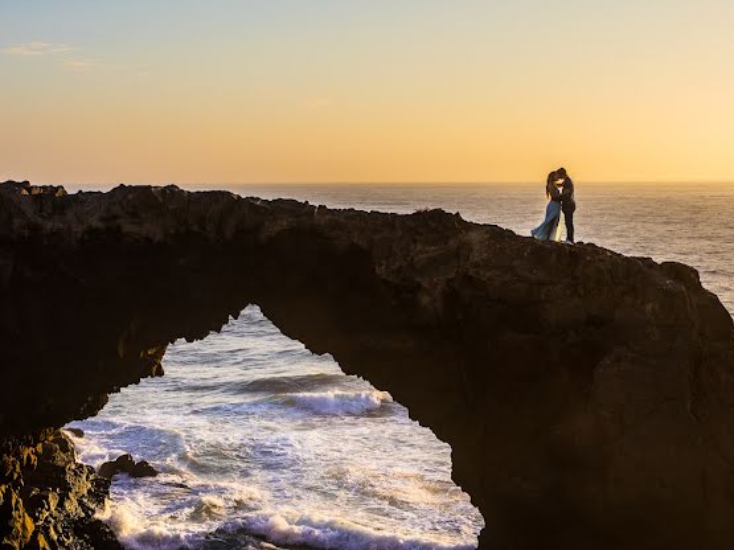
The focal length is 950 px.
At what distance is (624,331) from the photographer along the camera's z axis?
15.3 metres

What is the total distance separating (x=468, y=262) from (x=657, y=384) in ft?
12.1

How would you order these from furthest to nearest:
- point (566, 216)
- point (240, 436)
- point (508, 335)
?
point (240, 436) → point (566, 216) → point (508, 335)

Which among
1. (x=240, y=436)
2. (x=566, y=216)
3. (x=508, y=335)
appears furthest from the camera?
(x=240, y=436)

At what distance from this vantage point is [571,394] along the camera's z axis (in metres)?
15.6

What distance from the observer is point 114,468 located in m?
28.0

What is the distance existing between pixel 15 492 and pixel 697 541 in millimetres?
13197

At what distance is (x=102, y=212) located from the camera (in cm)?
1750

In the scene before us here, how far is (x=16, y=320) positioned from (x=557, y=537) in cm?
1036

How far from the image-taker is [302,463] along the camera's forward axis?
96.4ft

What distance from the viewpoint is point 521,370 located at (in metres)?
16.0

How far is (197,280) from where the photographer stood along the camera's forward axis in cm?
1774

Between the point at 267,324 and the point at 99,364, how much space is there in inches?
1579

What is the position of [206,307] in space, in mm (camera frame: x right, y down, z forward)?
(-3065, 619, 18228)

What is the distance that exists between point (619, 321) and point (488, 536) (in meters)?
4.57

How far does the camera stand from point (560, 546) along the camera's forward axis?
1581cm

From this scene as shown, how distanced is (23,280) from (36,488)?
19.0 feet

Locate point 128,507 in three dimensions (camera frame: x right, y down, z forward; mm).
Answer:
(-6183, 6024, 24925)

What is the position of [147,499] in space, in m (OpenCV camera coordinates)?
(-5.90, 6.02, 25.77)

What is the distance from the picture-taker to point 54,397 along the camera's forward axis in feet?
59.7

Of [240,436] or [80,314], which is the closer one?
[80,314]

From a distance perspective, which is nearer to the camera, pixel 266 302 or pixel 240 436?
pixel 266 302
